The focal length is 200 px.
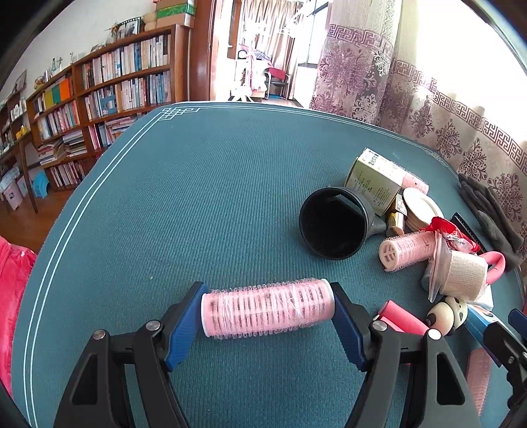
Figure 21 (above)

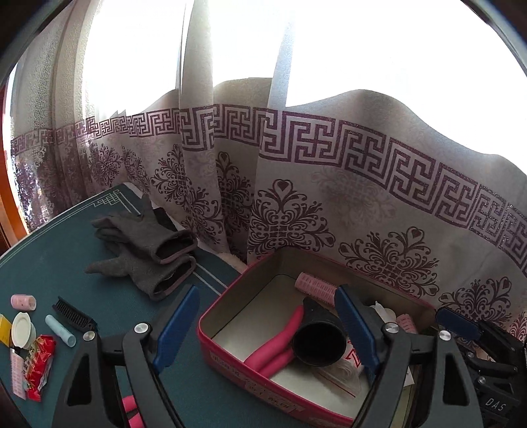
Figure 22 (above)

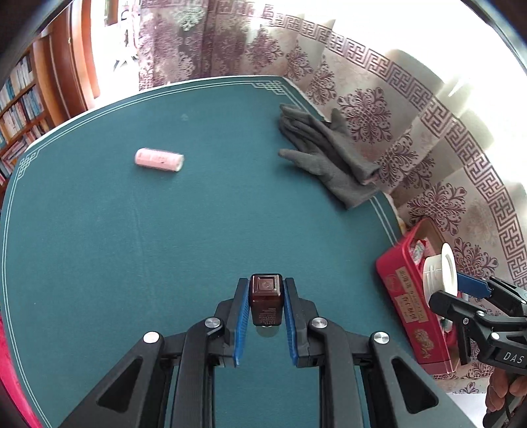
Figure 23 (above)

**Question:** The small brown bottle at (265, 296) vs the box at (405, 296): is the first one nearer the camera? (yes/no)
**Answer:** yes

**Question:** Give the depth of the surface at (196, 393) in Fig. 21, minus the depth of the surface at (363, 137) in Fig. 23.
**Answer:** -0.306 m

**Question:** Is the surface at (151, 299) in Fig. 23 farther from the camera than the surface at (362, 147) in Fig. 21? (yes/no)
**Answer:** no

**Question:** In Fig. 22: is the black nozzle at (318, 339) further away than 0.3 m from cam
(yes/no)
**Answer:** no

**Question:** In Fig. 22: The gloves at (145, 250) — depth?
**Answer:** 0.226 m

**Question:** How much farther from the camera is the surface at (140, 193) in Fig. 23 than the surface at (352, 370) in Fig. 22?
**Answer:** 0.092 m

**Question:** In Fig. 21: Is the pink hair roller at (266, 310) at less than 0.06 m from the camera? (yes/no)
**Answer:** no

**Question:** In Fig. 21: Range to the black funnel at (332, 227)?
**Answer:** 0.152 m

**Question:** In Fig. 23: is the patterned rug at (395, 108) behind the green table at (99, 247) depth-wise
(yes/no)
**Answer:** yes

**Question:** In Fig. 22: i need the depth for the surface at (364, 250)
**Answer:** 0.216 m

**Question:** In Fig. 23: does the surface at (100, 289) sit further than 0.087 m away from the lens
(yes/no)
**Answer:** yes

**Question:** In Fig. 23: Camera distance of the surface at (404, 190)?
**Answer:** 0.347 m

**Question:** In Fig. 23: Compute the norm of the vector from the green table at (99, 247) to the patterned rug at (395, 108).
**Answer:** 0.538 m

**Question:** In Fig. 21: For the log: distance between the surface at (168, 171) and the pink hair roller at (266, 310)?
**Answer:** 0.183 m

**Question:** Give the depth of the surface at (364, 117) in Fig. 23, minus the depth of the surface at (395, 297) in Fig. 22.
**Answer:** 0.133 m

